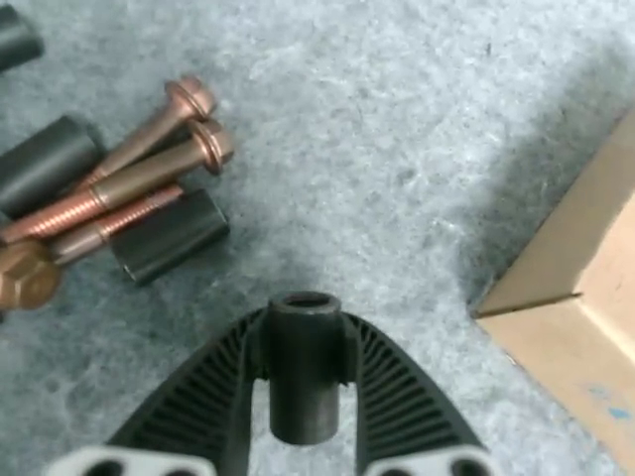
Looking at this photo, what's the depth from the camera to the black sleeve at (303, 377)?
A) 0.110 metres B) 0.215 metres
A
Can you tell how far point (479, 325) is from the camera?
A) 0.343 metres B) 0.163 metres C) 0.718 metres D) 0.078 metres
B
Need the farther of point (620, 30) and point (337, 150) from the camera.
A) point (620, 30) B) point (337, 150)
A
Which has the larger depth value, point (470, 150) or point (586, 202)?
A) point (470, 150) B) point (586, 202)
A
